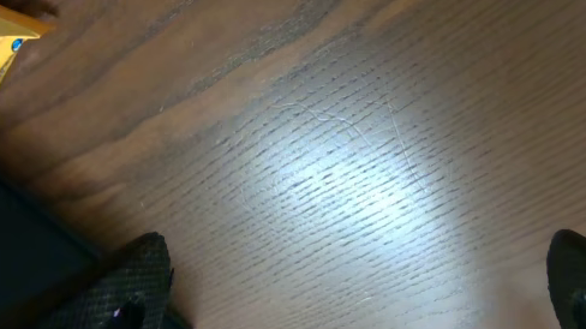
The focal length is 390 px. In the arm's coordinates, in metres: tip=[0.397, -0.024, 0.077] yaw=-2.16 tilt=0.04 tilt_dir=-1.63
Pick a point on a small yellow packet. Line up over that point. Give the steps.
Small yellow packet: at (3, 28)
Spot straight below the gripper: (346, 117)
Gap right in the picture ≈ -0.126 m
Gap up in the picture ≈ 0.042 m
Picture right, in the arm's axes = (cos(yaw), sin(yaw)) = (cos(-2.16), sin(-2.16)) = (-0.556, -0.831)
Picture up, in the arm's axes = (-sin(yaw), cos(yaw)) = (0.831, -0.556)
Move = gap right × picture right + gap up × picture up = -0.126 × (-0.556, -0.831) + 0.042 × (0.831, -0.556) = (0.105, 0.081) m
Goal = tip + move = (0.397, -0.024) + (0.105, 0.081) = (0.502, 0.057) m
Distance to move = √(0.105² + 0.081²) = 0.133 m
Lined up to begin with (within 0.02 m)? 0.133 ≥ 0.02, so no
